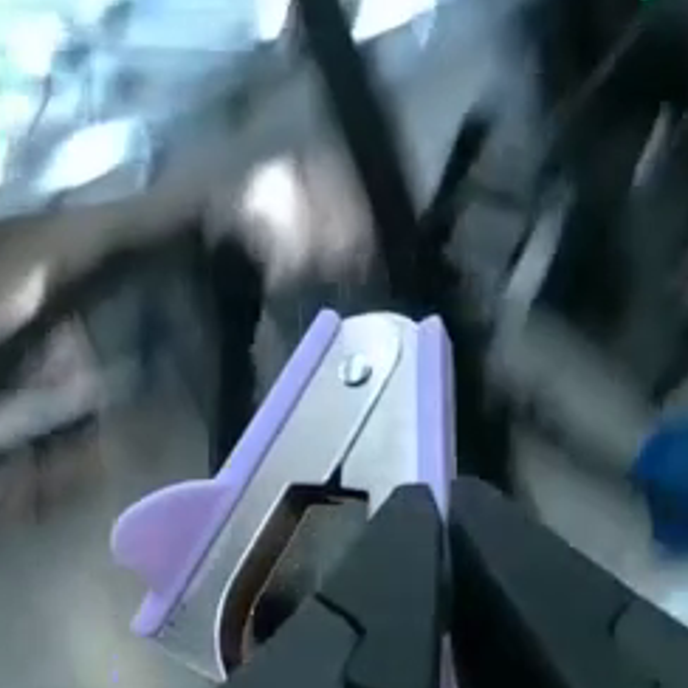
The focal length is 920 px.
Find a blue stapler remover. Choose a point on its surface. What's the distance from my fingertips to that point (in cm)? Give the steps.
Where the fingertips would meet: pixel (436, 517), depth ≈ 10.9 cm
Blue stapler remover: pixel (348, 438), depth ≈ 12.3 cm
Ahead = object depth - fingertip depth = 12.3 - 10.9 = 1.4 cm
Right of the fingertips ≈ -1.0 cm
Down from the fingertips ≈ -0.8 cm
Distance = sqrt(ahead^2 + right^2 + down^2) = sqrt(1.4^2 + (-1.0)^2 + (-0.8)^2) = 1.9 cm
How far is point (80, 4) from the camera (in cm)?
366.5
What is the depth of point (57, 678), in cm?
322.8
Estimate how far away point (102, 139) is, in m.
3.95
